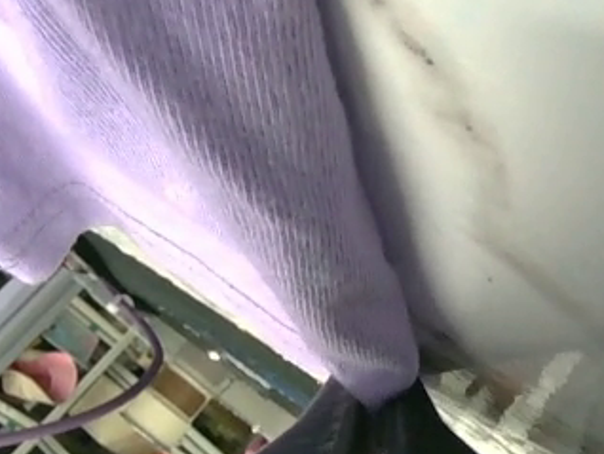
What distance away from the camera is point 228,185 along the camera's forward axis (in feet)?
0.27

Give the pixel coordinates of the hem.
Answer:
(187,266)

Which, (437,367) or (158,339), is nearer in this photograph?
(437,367)

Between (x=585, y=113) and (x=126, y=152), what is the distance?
9.2 cm

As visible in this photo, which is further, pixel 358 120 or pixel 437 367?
pixel 437 367

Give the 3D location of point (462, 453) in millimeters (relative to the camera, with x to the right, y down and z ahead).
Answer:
(21, 29, 93)

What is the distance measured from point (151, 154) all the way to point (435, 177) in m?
0.06

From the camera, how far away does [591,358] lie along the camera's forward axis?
0.262 feet

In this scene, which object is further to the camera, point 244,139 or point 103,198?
point 103,198

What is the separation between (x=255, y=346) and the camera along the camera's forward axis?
29.4cm

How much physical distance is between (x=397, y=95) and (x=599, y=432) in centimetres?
6.0

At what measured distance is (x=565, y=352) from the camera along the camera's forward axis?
84 mm

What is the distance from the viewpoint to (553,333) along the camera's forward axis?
82 millimetres

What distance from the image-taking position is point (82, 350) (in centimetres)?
261.0

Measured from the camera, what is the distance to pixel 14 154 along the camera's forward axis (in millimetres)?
158

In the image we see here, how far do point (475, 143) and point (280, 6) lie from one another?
0.064 ft

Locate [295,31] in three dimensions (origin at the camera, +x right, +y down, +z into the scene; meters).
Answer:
(0.000, -0.016, 0.064)

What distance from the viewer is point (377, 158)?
0.259 ft
